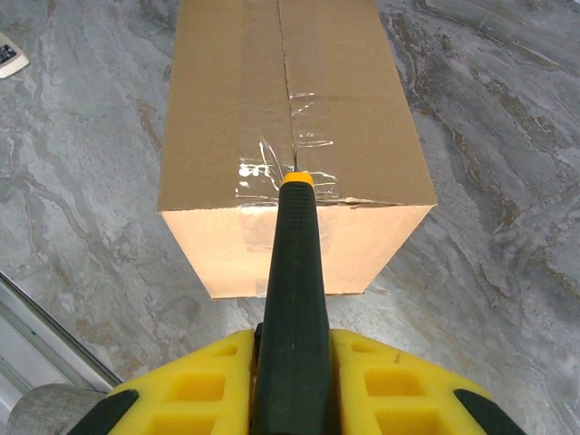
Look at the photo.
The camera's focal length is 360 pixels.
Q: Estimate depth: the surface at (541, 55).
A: 46.3 cm.
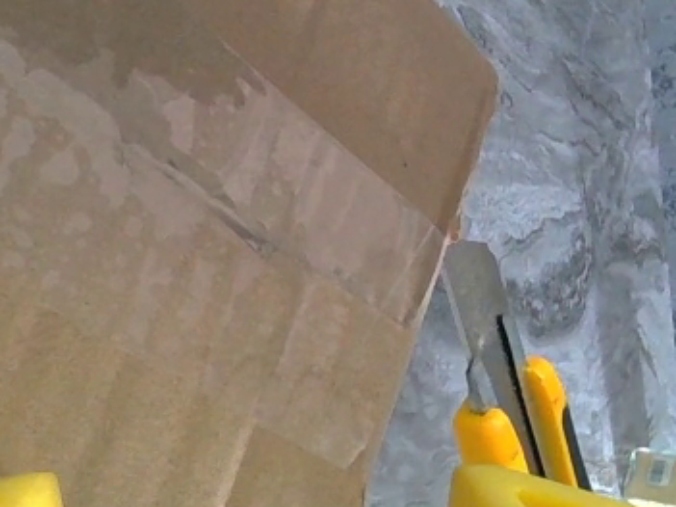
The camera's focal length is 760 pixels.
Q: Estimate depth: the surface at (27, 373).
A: 9.4 cm.
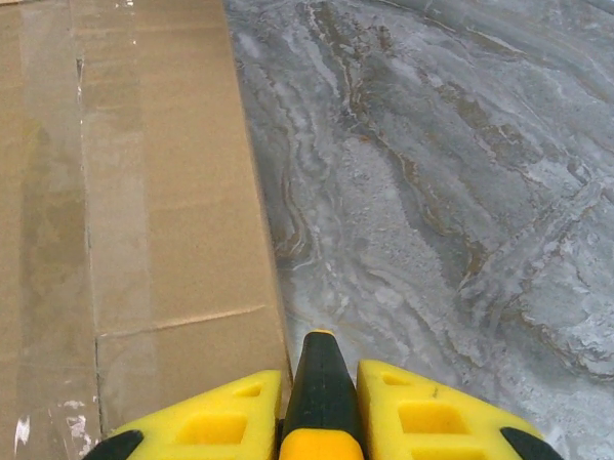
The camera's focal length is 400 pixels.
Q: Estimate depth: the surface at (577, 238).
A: 36.3 cm.
